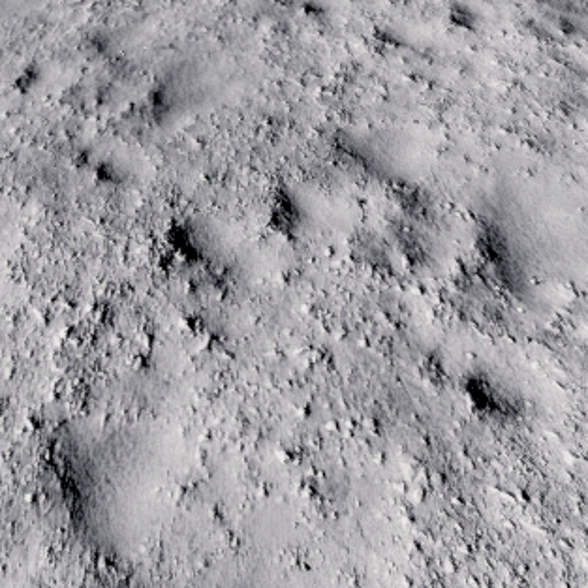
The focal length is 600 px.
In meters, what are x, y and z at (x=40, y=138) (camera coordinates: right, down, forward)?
(-2.96, -1.80, 6.47)

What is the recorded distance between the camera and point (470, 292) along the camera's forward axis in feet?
18.0

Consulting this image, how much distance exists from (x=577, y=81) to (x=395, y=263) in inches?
133

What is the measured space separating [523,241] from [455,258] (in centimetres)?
63

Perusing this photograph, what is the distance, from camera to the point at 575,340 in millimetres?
5240

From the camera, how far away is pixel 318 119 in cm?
679

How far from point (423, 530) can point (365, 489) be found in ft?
1.37

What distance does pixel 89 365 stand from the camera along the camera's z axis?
197 inches

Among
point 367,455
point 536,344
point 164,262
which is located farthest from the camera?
point 164,262

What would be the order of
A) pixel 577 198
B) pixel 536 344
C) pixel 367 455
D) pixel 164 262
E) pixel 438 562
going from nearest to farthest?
pixel 438 562 < pixel 367 455 < pixel 536 344 < pixel 164 262 < pixel 577 198

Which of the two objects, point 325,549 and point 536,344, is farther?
point 536,344

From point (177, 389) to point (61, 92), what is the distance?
4325 millimetres

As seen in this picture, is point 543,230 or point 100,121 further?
point 100,121

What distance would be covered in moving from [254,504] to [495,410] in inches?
74.2

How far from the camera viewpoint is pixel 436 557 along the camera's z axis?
4.42m

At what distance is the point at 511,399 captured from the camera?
4991 mm

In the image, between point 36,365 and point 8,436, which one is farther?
point 36,365

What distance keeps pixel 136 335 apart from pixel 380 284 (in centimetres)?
217

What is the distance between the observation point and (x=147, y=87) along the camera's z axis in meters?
7.06

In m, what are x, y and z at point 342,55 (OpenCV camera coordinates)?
(0.64, -3.09, 7.47)

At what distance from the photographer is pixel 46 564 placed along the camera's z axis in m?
4.28

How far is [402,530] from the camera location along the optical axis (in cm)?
449

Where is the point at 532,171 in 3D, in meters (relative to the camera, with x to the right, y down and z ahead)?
(2.32, -1.26, 6.24)
